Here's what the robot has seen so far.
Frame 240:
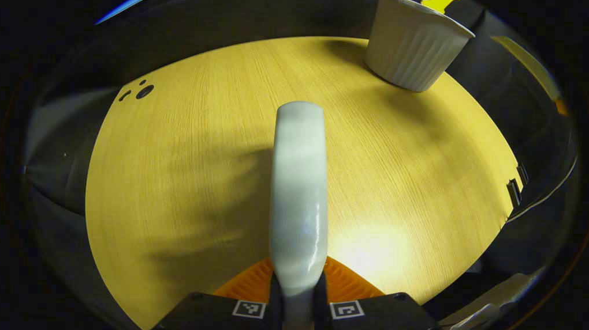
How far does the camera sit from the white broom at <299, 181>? 11.0cm
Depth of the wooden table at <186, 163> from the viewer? 21.6cm
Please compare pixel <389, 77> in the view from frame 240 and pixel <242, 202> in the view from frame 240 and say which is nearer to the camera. pixel <242, 202> in the view from frame 240
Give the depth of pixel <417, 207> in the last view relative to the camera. 20.2cm
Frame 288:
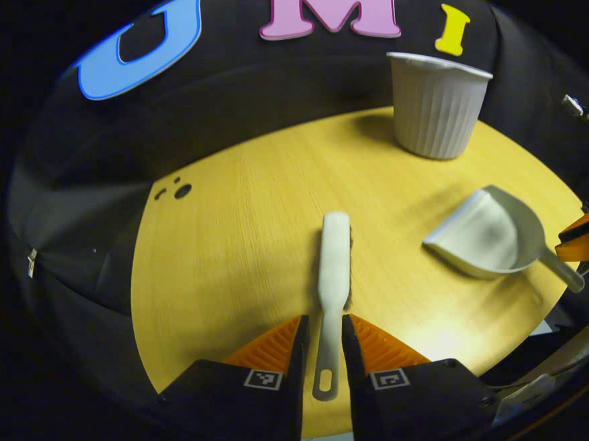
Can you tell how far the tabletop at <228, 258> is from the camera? 31.0cm
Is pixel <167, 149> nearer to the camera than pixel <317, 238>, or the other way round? pixel <317, 238>
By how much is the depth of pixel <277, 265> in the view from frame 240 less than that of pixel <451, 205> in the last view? 18.5cm
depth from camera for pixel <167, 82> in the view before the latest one 29.4cm
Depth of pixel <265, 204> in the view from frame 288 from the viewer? 36.7cm
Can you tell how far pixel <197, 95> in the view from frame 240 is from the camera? 27.5cm
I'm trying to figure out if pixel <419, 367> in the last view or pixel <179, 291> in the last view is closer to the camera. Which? pixel <419, 367> in the last view
